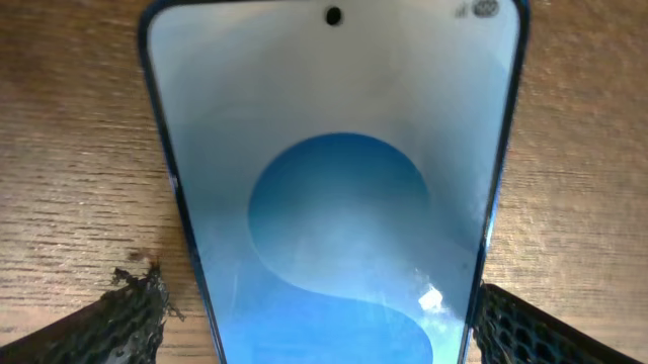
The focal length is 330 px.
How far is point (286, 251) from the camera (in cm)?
8.5
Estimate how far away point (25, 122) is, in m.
0.08
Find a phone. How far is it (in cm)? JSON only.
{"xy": [334, 102], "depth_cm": 7.2}
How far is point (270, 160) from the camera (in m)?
0.08
